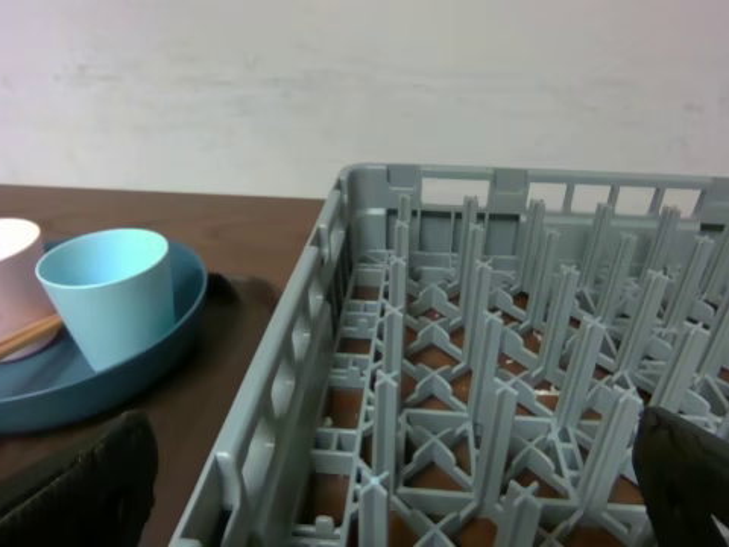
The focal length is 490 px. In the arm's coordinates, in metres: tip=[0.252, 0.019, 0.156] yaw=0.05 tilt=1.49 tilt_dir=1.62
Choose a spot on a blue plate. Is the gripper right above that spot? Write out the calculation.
Blue plate: at (40, 407)
Going straight down, the gripper lands: below the picture
Offset right in the picture ≈ -0.193 m
Offset up in the picture ≈ 0.134 m
Picture right, in the arm's axes = (cos(yaw), sin(yaw)) = (cos(0.05), sin(0.05)) = (0.999, 0.050)
Picture up, in the arm's axes = (-sin(yaw), cos(yaw)) = (-0.050, 0.999)
Move = offset right × picture right + offset up × picture up = -0.193 × (0.999, 0.050) + 0.134 × (-0.050, 0.999) = (-0.200, 0.124) m
New position = tip + move = (0.252, 0.019) + (-0.200, 0.124) = (0.052, 0.143) m
Distance to move = √((-0.200)² + 0.124²) = 0.235 m
Lined up (within 0.02 m)? 0.235 ≥ 0.02, so no
